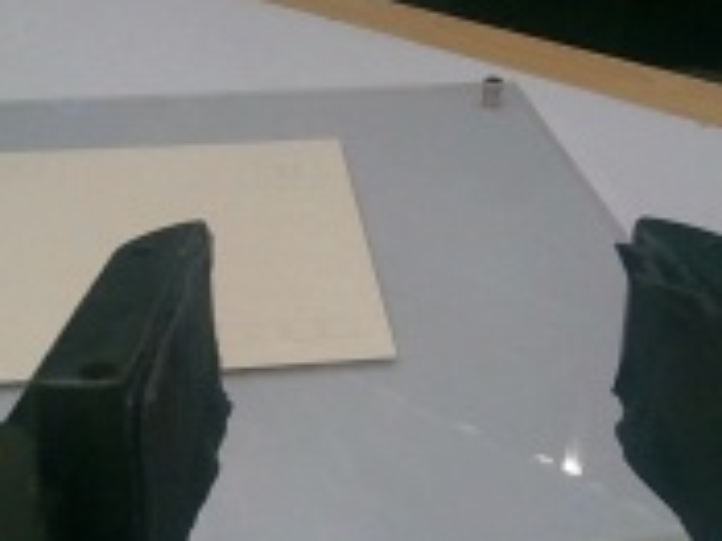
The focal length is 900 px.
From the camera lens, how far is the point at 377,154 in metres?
0.35

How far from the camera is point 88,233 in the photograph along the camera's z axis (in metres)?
0.30

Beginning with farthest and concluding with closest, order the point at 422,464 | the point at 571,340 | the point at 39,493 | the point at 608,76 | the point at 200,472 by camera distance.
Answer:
the point at 608,76 > the point at 571,340 > the point at 422,464 > the point at 200,472 > the point at 39,493

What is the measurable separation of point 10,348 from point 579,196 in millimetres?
204

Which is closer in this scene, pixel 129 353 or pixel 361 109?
pixel 129 353

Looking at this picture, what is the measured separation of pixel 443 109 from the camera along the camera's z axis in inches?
15.41

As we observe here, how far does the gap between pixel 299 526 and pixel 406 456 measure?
34mm

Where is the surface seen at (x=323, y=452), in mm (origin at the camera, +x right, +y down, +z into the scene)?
(-9, 45, 224)

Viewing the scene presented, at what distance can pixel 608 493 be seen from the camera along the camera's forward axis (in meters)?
0.22

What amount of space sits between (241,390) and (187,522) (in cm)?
15.8

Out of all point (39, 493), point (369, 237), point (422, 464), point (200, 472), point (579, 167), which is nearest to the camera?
point (39, 493)

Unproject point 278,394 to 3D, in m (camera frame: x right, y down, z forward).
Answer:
(-0.022, 0.033, 0.239)

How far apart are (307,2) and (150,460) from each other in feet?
1.73

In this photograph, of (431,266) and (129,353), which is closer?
(129,353)

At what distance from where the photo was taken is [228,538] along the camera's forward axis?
20.1 centimetres

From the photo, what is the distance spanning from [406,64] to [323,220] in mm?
152

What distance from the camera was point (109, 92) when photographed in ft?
1.28

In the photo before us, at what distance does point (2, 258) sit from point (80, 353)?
0.755ft

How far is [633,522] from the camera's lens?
21.2 centimetres

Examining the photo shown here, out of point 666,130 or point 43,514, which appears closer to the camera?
point 43,514

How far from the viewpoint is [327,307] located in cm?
27.1

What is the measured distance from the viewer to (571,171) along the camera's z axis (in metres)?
0.35

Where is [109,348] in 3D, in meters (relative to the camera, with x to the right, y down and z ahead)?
(-0.021, 0.006, 0.074)
